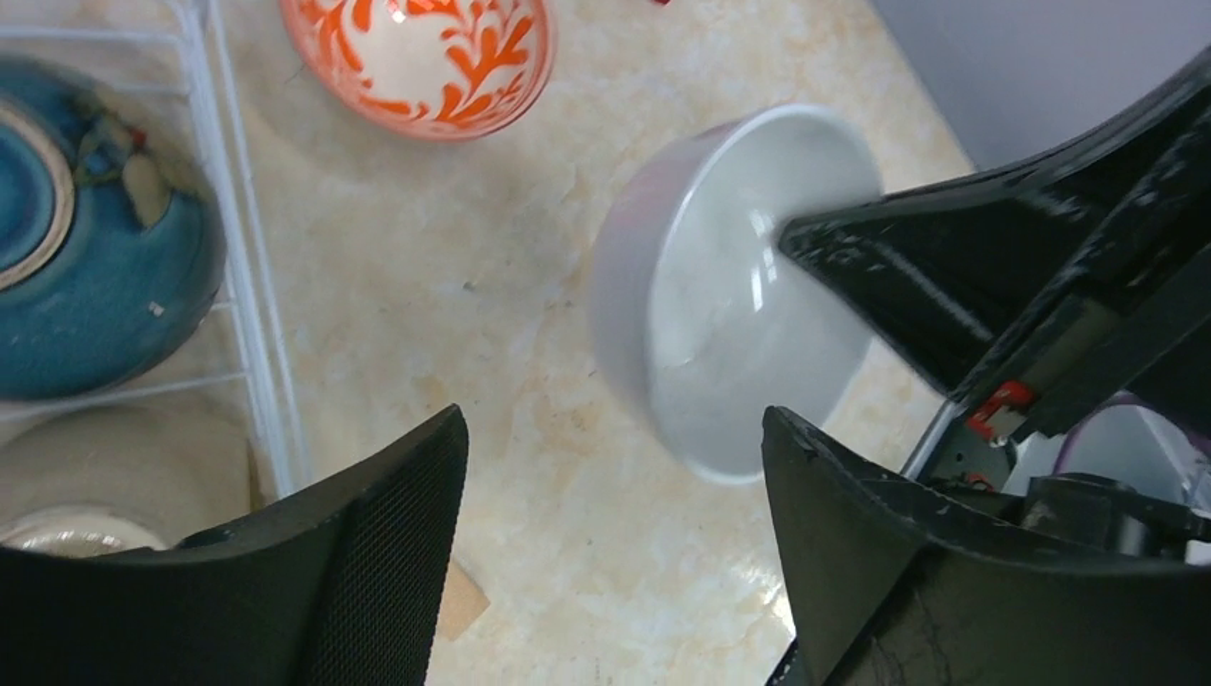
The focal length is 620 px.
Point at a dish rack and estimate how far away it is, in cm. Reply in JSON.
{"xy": [144, 43], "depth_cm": 26.7}
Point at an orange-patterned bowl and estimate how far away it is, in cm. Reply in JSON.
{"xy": [434, 65], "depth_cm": 30.7}
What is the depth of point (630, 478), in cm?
35.6
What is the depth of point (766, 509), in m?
0.396
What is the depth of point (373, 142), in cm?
30.5
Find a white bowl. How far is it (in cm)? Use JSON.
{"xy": [729, 339], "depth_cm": 22.5}
